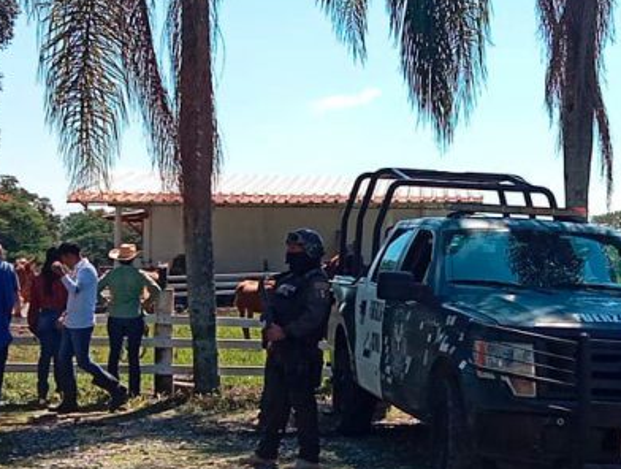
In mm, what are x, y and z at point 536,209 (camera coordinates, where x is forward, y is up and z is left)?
(10985, 219, -2008)

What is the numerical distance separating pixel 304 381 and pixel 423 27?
4.18m

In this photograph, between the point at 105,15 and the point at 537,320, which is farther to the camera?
the point at 105,15

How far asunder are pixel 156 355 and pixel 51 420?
220 centimetres

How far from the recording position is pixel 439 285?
9.05 meters

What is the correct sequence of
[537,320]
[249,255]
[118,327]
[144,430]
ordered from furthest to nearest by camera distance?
[249,255], [118,327], [144,430], [537,320]

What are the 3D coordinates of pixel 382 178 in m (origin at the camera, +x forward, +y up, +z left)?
(12.18, 0.55, -0.71)

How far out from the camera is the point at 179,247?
33.3 meters

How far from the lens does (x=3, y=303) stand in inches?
413

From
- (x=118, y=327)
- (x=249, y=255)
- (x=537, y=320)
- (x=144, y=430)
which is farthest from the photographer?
(x=249, y=255)

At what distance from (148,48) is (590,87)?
16.0 ft

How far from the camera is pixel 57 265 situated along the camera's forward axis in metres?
13.1

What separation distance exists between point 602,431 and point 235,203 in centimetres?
2468

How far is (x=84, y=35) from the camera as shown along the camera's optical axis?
1234 cm

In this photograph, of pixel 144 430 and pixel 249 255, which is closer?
pixel 144 430

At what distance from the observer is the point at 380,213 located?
486 inches

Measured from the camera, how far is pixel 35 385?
51.5ft

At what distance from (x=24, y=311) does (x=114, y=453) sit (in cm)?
1049

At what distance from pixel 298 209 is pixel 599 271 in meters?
24.0

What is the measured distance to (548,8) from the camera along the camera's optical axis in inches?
585

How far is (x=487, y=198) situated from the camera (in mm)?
25512

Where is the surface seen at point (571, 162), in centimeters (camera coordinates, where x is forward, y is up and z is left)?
(1353, 79, -286)
